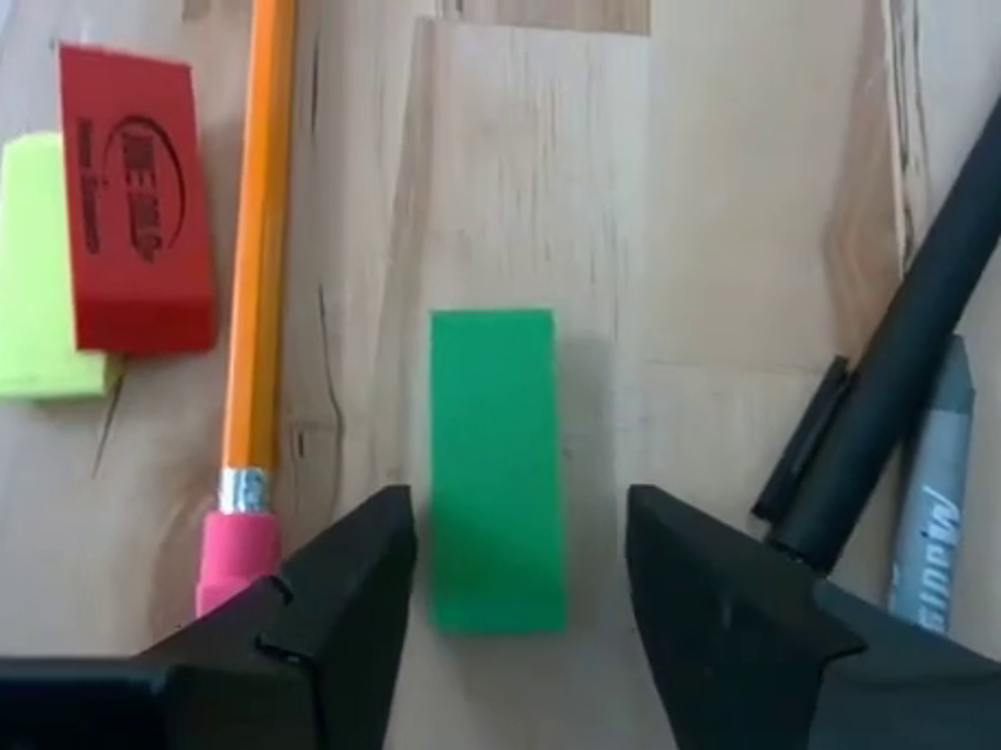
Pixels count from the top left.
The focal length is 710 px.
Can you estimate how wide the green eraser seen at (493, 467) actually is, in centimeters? I'd estimate 1.8cm.
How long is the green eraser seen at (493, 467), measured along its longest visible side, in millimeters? 45mm or so.
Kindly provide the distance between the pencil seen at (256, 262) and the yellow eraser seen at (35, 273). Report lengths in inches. About 1.4in.
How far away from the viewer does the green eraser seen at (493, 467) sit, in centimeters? 9.7cm.
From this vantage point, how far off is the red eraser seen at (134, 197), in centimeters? Roughly 10.6cm from the viewpoint.
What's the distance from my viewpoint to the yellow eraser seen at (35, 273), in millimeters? Somewhere near 112mm.
